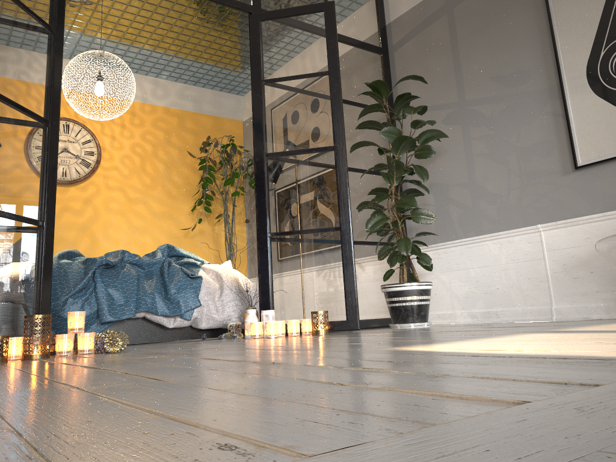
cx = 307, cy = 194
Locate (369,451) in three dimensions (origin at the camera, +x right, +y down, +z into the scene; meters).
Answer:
(0.05, 0.21, 0.43)

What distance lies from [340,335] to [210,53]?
12.9ft

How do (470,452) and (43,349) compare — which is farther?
(43,349)

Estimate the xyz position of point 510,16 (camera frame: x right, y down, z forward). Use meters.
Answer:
(1.42, -1.25, 3.73)

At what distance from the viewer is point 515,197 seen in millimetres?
3578

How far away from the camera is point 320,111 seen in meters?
3.68

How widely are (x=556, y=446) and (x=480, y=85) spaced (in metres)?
3.77

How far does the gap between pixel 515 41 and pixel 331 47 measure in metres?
1.27

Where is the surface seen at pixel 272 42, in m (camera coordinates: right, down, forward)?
(-0.26, -1.11, 3.86)

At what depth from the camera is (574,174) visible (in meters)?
3.26

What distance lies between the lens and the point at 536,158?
3472 millimetres

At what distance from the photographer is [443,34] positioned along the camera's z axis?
4224 millimetres

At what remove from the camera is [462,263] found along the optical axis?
12.7ft

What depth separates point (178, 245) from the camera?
6.02m

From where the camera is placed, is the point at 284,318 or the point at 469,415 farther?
the point at 284,318

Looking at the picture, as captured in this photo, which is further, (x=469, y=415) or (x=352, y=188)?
(x=352, y=188)

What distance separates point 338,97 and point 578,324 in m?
2.02

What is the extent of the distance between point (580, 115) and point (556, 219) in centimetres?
65

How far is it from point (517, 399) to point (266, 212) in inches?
118

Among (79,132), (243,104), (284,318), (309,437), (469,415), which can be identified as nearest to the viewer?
(309,437)

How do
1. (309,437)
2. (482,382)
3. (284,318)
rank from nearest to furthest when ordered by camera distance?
1. (309,437)
2. (482,382)
3. (284,318)

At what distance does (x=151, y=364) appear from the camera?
5.14 ft

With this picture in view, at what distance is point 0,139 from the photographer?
8.23 ft
